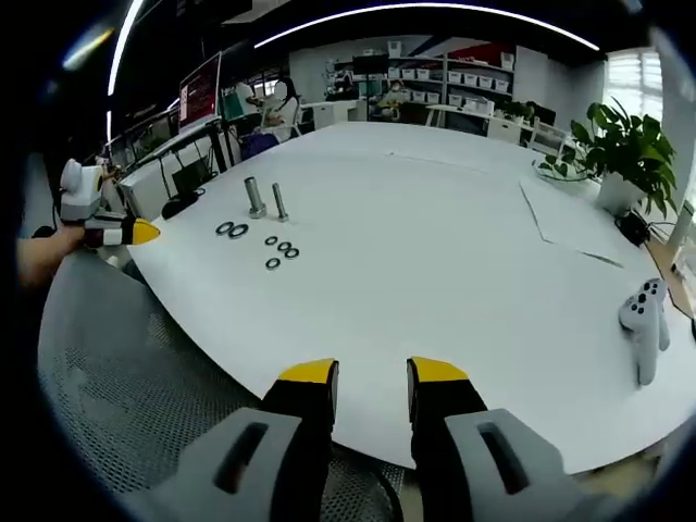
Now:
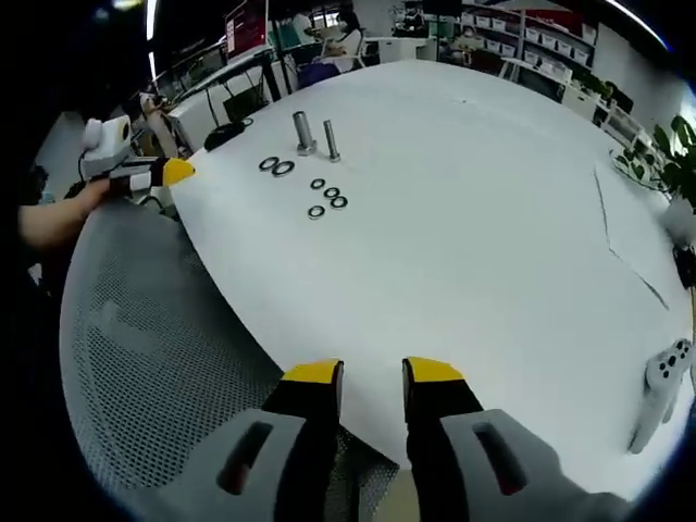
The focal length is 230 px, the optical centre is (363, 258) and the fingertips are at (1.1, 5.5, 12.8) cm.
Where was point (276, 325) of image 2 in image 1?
[250, 362]
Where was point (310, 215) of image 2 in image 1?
[267, 267]
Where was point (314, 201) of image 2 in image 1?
[270, 255]
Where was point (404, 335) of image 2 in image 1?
[379, 350]
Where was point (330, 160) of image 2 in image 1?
[279, 220]
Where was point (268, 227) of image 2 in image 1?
[230, 281]
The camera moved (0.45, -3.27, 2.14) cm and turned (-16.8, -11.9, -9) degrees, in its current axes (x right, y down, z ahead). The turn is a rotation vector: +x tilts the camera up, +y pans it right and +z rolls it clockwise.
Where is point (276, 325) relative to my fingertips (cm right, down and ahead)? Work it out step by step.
Match in image 1: (250, 362)
Lens distortion: too large to triangulate
Estimated depth ≈ 17.8 cm
Right of the camera ≈ -7.3 cm
Down from the camera ≈ 5.6 cm
Offset = (right, down, depth) - fingertips = (-7.3, 5.6, 17.8) - (1.1, 5.5, 12.8) = (-8.4, 0.1, 5.0) cm
If I closed now, would that point be between the fingertips? no
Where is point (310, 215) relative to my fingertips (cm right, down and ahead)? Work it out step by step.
Match in image 1: (267, 267)
Lens distortion: small
With the camera's turn undone = (267, 267) rotated by (16.8, 11.9, 9) degrees = (322, 189)
Parallax in y = 189 - 215 = -26 px
Pixels from centre = 189 - 258 = -69 px
Depth = (focal length · move down - pixels from centre · move ahead) / parallax = (230 · (-3.27) - (-69) · 2.14) / (-26) = (-752.1 - (-147.66)) / (-26) = -604.44 / (-26) = 23.2 cm
Right of the camera ≈ -5.6 cm
Down from the camera ≈ -4.5 cm
Offset = (right, down, depth) - fingertips = (-5.6, -4.5, 23.2) - (1.1, 5.5, 12.8) = (-6.7, -10.0, 10.4) cm
If I closed now, would that point be between the fingertips? no
